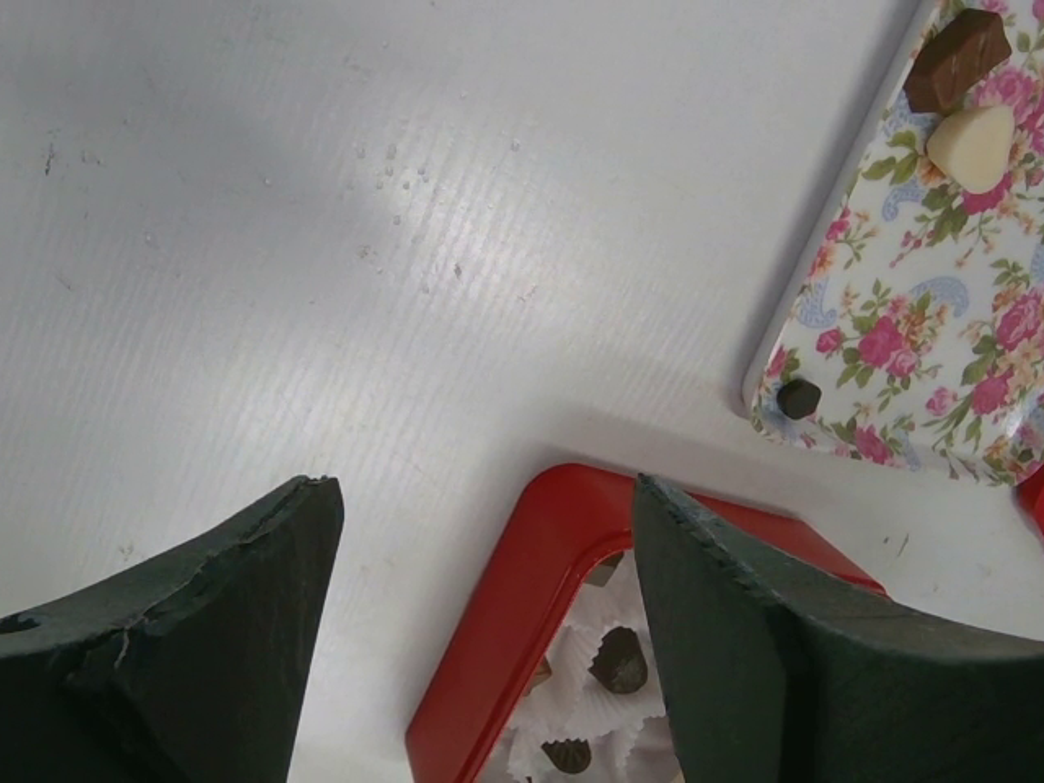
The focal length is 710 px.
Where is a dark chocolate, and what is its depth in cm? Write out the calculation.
Pixel: (969, 48)
Opposite edges: (934, 40), (974, 82)
Apparent span = √((974 − 934)² + (82 − 40)²) = 58 px
Actual span ≈ 2.3 cm
Distance from the camera = focal length × actual span ÷ apparent span = 710 × 2.3 ÷ 58 = 28.2 cm
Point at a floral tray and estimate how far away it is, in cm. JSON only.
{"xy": [964, 302], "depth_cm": 33.7}
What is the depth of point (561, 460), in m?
0.312
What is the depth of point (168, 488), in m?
0.265
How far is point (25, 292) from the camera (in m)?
0.224
